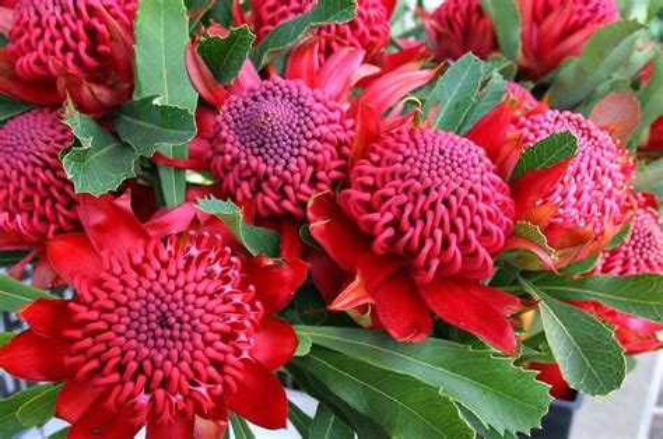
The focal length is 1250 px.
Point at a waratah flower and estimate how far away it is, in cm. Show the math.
Pixel: (288, 125)
Edges: (207, 164), (431, 72)
Span in pixels = sqrt((431 - 207)^2 + (164 - 72)^2) = 242 px
Real span: about 12.1 cm
Depth = focal length * real span / span in pixels = 1250 * 12.1 / 242 = 62.5 cm
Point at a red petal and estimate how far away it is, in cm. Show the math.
Pixel: (470, 311)
Edges: (430, 283), (516, 344)
Span in pixels = sqrt((516 - 430)^2 + (344 - 283)^2) = 105 px
Real span: about 5.0 cm
Depth = focal length * real span / span in pixels = 1250 * 5.0 / 105 = 59.5 cm
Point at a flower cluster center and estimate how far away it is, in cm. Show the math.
Pixel: (165, 326)
Edges: (93, 387), (239, 264)
Span in pixels = sqrt((239 - 93)^2 + (387 - 264)^2) = 191 px
Real span: about 8.5 cm
Depth = focal length * real span / span in pixels = 1250 * 8.5 / 191 = 55.6 cm
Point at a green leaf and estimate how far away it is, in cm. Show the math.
Pixel: (451, 373)
Edges: (300, 326), (546, 407)
Span in pixels = sqrt((546 - 300)^2 + (407 - 326)^2) = 259 px
Real span: about 12.3 cm
Depth = focal length * real span / span in pixels = 1250 * 12.3 / 259 = 59.4 cm
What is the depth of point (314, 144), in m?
0.615
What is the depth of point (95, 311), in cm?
55.2
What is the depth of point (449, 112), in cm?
67.0
